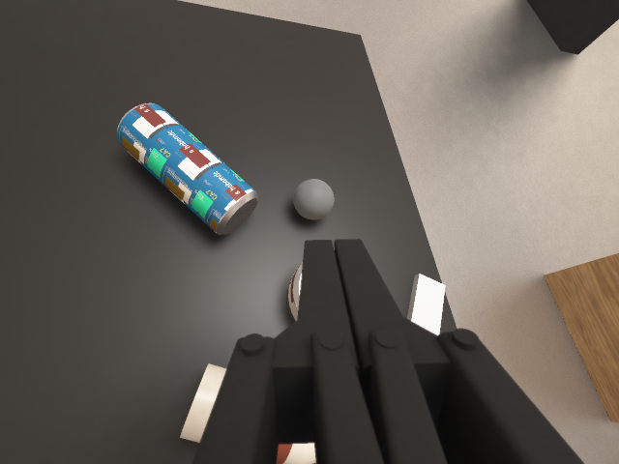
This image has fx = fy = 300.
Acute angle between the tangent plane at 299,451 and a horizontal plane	30°
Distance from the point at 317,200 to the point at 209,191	10.2 cm
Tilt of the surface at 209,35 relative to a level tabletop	0°
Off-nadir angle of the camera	29°
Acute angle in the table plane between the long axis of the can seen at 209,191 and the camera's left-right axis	39°
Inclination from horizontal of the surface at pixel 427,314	0°
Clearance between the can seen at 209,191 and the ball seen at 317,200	3.8 cm
